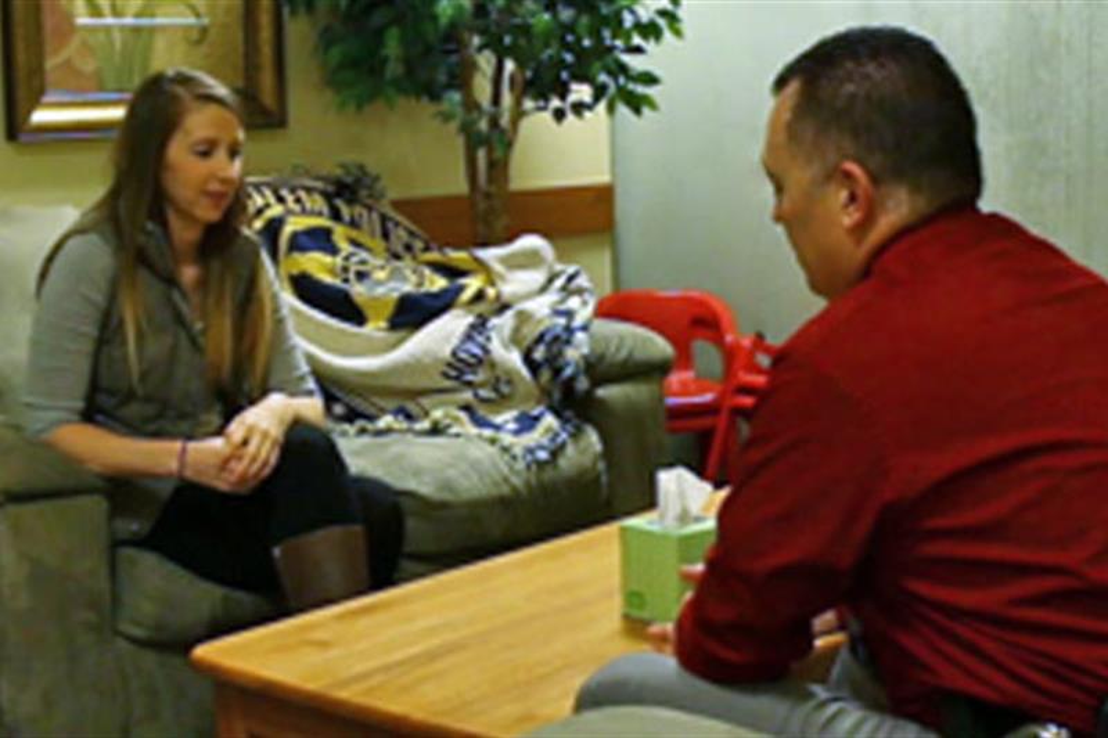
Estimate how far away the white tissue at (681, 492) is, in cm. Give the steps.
Edges: (680, 465), (680, 526)
True size ≈ 7.8 cm
Size in pixels = 526 - 465 = 61 px
Focal length ≈ 1890 px
Distance = focal length × true size / size in pixels = 1890 × 7.8 / 61 = 241.7 cm
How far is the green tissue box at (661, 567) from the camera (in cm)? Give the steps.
Edges: (653, 514), (653, 623)
True size ≈ 13.6 cm
Size in pixels = 623 - 514 = 109 px
Distance = focal length × true size / size in pixels = 1890 × 13.6 / 109 = 235.8 cm
